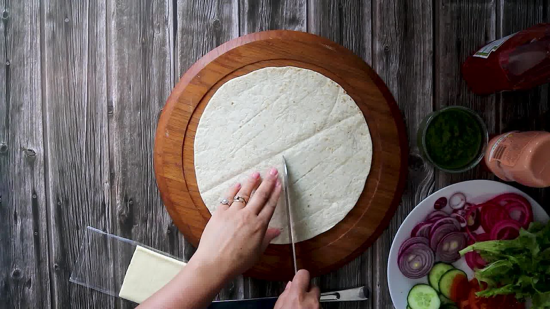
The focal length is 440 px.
will need to grip the cucumber slice at (x=454, y=285), how wide is it
Answer in a sentence. -> The cucumber slice at (x=454, y=285) is roughly 1.8 in across.
Set the gripper width for the large flour tortilla: how wide is it? Answer in a sentence. -> Side to side, the width of the large flour tortilla is about 9.2 in.
Confirm or deny: the small glass bowl is wider than 9 in. -> No.
Determine the physical width of the clear plastic packaging. Answer in a sentence. -> The real width of the clear plastic packaging is roughly 4.2 in.
